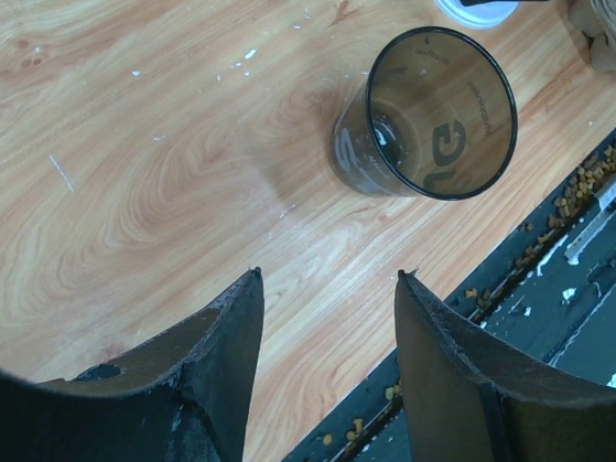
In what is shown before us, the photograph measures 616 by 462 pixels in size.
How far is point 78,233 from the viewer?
0.268 metres

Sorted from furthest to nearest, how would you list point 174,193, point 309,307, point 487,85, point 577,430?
point 309,307 > point 174,193 > point 487,85 > point 577,430

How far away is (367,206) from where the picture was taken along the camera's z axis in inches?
12.65

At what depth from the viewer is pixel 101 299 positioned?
0.885ft

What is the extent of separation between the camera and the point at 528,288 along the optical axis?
35.9 cm

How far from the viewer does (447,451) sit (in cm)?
8.2

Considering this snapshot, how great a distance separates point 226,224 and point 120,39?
12.4 centimetres

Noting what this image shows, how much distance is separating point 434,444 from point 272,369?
0.215m

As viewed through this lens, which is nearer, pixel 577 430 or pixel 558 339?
pixel 577 430

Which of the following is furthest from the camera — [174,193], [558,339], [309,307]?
[558,339]

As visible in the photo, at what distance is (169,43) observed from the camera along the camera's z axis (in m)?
0.288

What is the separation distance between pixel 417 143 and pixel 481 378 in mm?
263

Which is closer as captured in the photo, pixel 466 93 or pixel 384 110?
pixel 466 93

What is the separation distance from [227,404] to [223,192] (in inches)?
8.23

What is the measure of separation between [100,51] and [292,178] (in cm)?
13.3

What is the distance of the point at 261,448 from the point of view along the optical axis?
29.1cm

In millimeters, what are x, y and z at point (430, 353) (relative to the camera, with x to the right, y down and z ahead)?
(24, 24, 94)

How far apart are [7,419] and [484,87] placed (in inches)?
10.50

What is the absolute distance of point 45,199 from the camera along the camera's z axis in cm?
26.4

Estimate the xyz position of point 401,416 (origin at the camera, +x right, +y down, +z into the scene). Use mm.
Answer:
(64, 125, 320)

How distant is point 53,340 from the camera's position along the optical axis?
0.262m

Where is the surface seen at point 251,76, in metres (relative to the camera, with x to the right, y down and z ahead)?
(-0.035, -0.098, 0.303)

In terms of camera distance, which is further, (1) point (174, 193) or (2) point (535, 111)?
(2) point (535, 111)
